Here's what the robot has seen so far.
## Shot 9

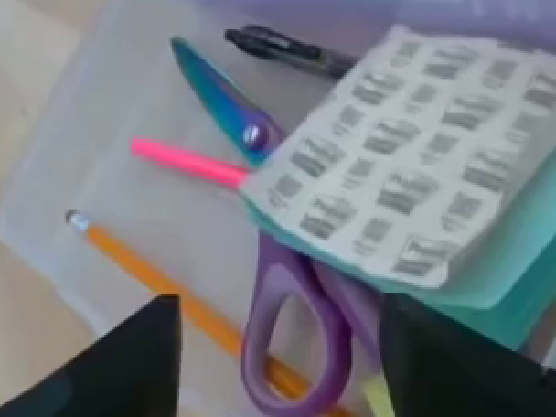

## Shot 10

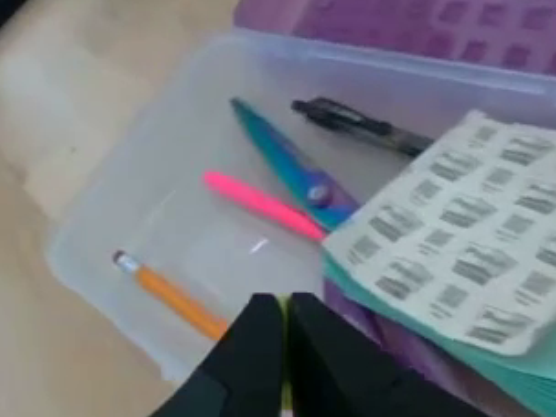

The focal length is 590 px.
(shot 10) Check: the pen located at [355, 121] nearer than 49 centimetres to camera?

yes

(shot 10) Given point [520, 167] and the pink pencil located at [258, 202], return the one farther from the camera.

the pink pencil located at [258, 202]

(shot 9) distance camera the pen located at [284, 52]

about 22 centimetres

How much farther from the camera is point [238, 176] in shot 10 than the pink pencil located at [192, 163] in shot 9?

3 centimetres

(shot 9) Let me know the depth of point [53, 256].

about 26 centimetres

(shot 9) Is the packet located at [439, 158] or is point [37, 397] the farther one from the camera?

the packet located at [439, 158]

